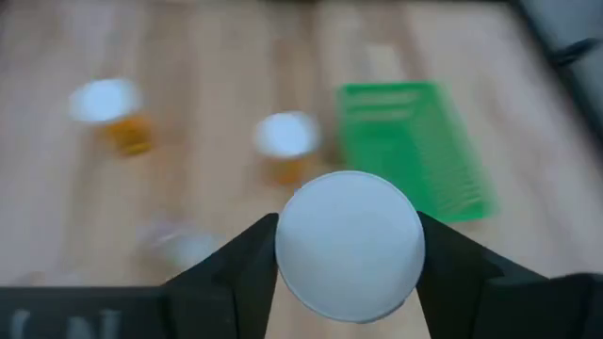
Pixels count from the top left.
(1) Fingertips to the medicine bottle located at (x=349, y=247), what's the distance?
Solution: It measures 1.0 inches.
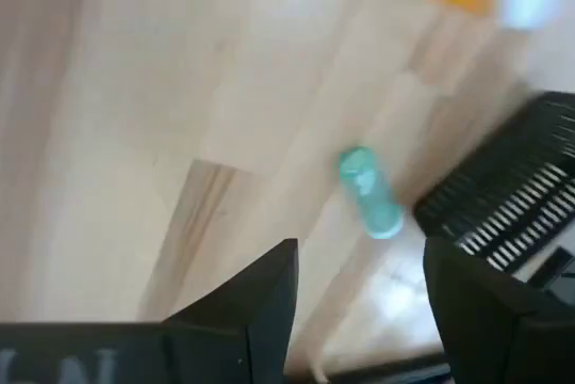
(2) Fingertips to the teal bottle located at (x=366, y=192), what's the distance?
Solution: It measures 4.6 inches.
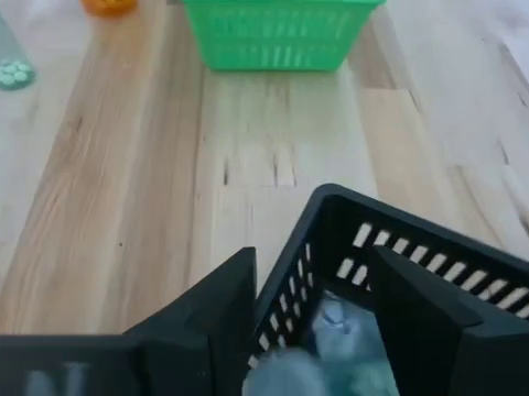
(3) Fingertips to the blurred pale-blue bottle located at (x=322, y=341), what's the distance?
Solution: It measures 2.3 inches.
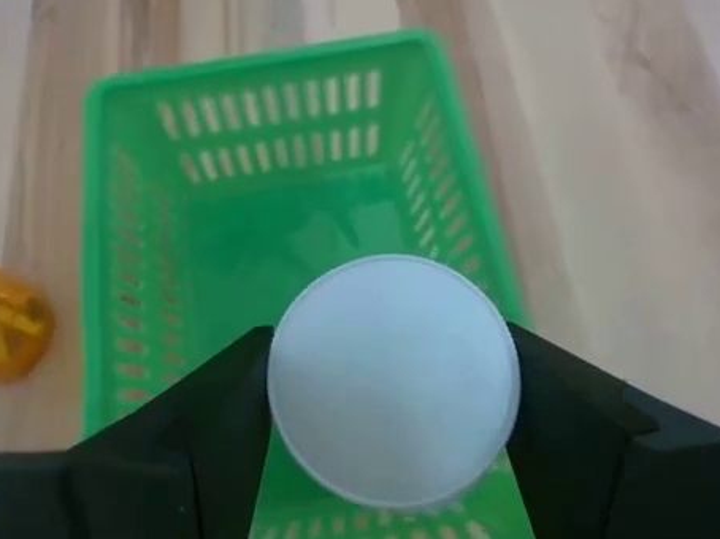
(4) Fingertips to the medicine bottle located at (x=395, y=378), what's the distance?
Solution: It measures 0.9 inches.
